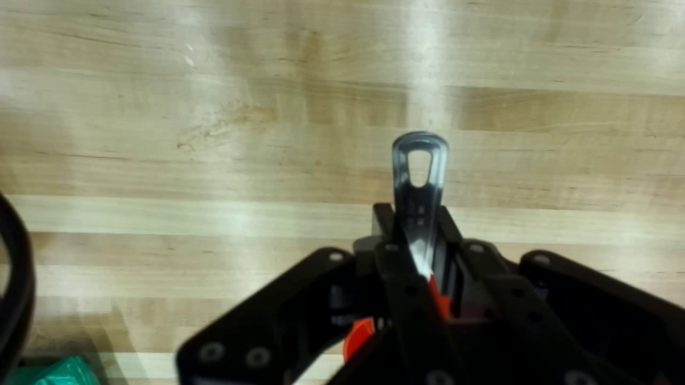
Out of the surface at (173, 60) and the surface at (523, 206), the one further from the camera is the surface at (523, 206).
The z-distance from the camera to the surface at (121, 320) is 29.2 cm.
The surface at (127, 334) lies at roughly 29.7 cm from the camera.
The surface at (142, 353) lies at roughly 30.5 cm from the camera.
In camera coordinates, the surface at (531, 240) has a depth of 28.4 cm.
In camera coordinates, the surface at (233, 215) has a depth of 26.3 cm.
